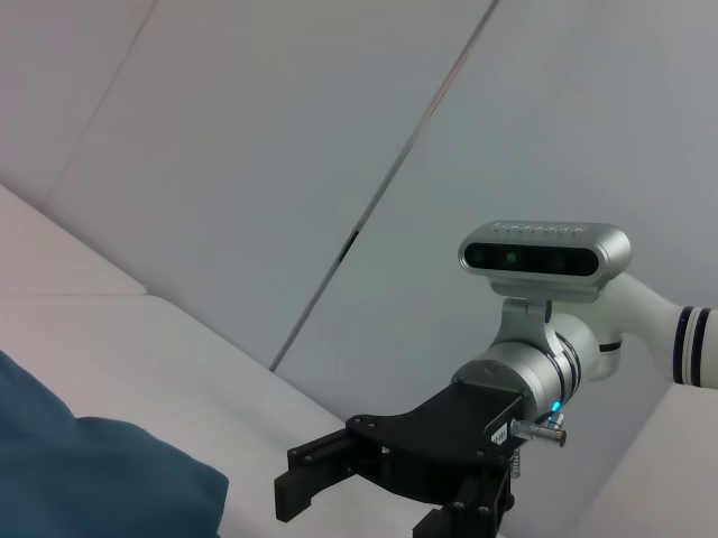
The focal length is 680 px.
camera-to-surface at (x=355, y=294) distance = 33 inches
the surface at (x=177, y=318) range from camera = 33 inches
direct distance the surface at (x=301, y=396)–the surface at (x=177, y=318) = 7 inches
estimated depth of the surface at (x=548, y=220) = 31 inches
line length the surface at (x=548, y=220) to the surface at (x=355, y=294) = 10 inches
